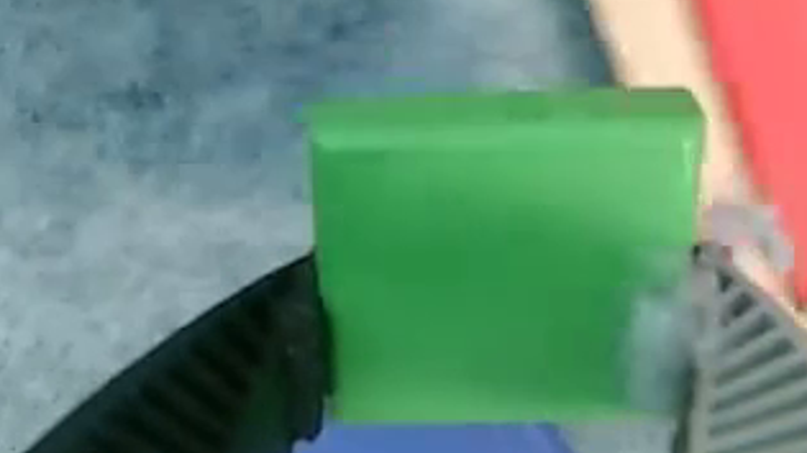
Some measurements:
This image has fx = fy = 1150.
How much is the width of the green square in cm? Round it. Leave out the unit. 4
